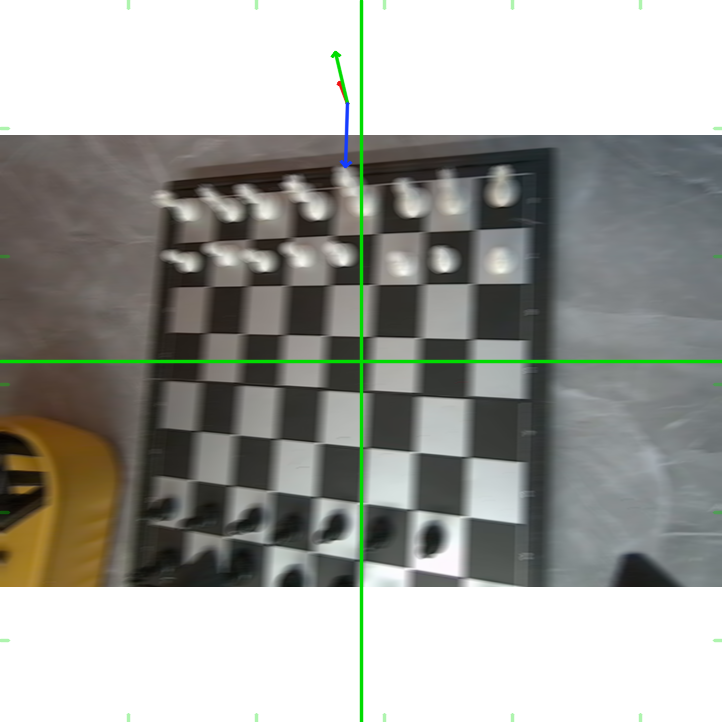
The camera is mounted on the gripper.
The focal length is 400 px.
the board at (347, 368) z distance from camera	297 millimetres.
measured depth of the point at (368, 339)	292 millimetres.
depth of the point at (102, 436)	408 millimetres.
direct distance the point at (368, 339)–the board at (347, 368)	25 millimetres.
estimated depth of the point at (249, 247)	336 millimetres.
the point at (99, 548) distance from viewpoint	373 millimetres.
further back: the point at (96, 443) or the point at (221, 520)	The point at (96, 443).
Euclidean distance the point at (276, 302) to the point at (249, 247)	51 millimetres.
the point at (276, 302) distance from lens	323 millimetres.
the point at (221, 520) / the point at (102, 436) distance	158 millimetres.
